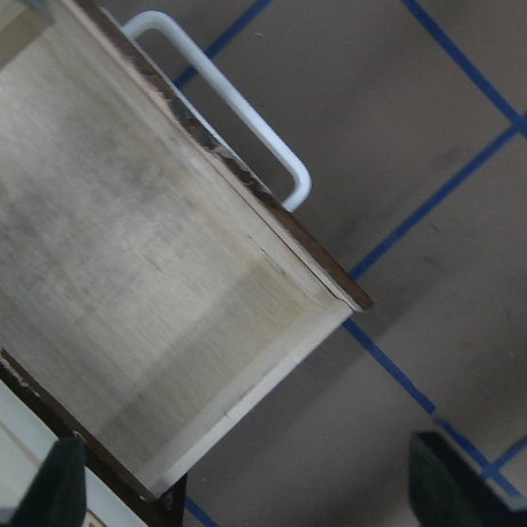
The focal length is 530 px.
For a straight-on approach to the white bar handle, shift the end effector 5.1cm left and 18.7cm up.
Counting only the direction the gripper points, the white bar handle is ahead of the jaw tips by 20.5cm.
